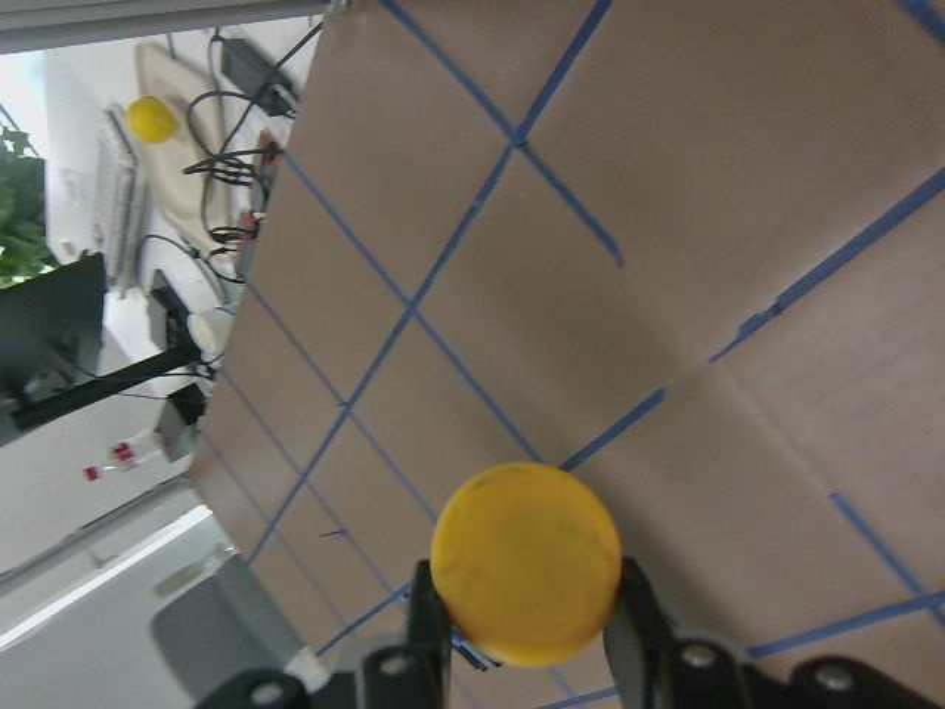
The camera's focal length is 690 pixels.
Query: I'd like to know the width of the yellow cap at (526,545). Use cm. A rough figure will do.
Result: 4 centimeters
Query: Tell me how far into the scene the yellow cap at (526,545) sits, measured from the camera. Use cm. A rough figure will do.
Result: 14 centimeters
